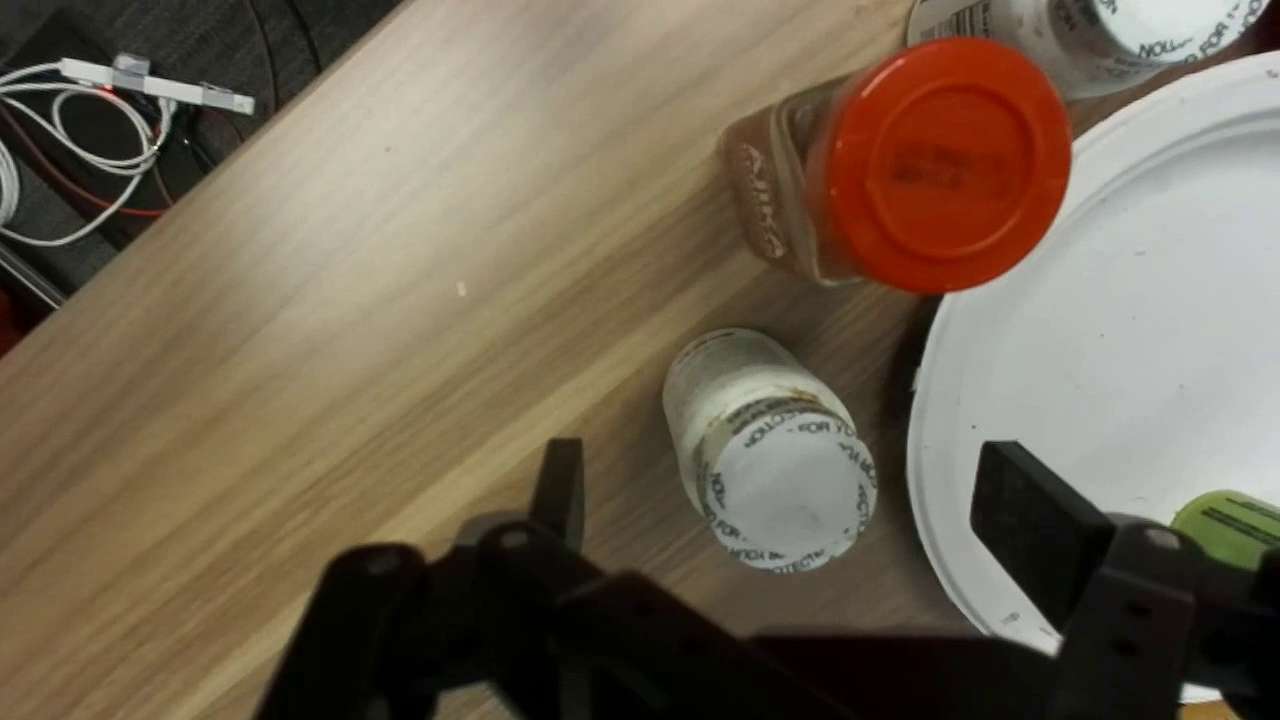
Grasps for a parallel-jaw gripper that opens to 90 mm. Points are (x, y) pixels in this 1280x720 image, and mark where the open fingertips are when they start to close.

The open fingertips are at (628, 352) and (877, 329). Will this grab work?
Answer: No

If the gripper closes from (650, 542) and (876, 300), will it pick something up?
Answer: No

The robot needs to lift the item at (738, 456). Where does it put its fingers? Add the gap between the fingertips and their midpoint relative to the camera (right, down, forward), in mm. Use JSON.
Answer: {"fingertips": [[650, 506], [874, 383]], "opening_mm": 67, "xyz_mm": [31, 22, 193]}

